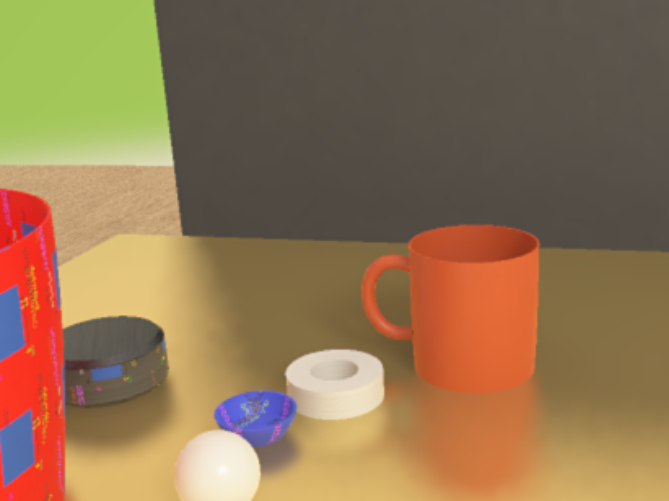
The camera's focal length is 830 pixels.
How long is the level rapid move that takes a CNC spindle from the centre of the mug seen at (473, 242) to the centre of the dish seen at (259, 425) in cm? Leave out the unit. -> 16.5
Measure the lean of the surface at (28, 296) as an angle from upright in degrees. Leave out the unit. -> 4
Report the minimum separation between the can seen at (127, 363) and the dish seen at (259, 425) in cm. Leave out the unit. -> 7.2
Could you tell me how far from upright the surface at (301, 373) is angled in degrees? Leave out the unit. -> 88
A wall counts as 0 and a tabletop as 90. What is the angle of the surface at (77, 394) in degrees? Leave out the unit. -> 0
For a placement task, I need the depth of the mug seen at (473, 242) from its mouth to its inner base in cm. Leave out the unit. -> 8.8
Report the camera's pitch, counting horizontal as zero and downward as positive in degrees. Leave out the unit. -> 18
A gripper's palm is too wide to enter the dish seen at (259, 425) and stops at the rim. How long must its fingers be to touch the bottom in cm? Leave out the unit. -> 1.2
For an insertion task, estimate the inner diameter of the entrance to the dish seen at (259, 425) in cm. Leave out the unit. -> 4.7
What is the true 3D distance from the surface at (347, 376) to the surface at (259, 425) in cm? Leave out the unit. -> 7.7
